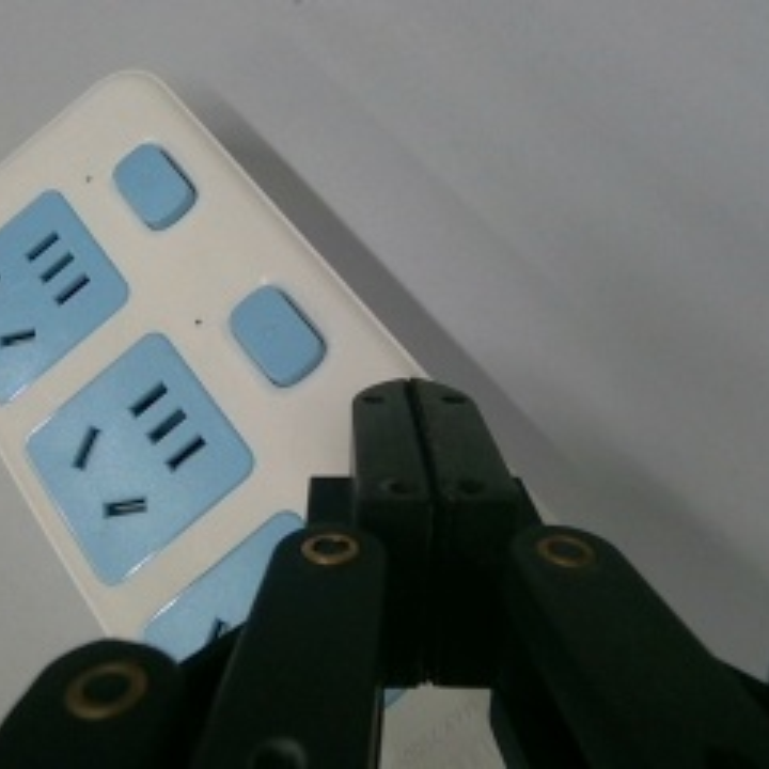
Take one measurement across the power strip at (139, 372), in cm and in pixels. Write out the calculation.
True size ≈ 6.9 cm
Opposite edges: (19, 482), (297, 231)
Size in pixels = √((297 - 19)² + (482 - 231)²) = 375 px
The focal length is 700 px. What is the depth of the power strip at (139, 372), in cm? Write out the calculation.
Depth = focal length × true size / size in pixels = 700 × 6.9 / 375 = 12.9 cm
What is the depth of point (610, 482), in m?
0.133
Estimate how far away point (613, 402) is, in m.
0.136
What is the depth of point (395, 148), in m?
0.161
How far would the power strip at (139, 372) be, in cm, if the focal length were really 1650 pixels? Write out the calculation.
Depth = focal length × true size / size in pixels = 1650 × 6.9 / 375 = 30.4 cm
